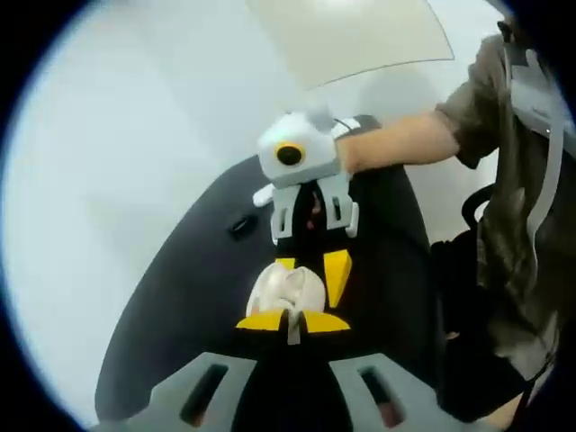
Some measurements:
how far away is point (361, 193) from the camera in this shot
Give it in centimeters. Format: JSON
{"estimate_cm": 24.4}
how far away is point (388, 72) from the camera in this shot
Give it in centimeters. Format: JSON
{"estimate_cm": 41.6}
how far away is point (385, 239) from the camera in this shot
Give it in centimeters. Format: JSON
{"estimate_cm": 17.3}
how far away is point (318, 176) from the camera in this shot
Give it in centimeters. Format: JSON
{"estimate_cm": 19.1}
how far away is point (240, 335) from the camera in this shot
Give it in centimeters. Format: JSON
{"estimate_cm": 7.3}
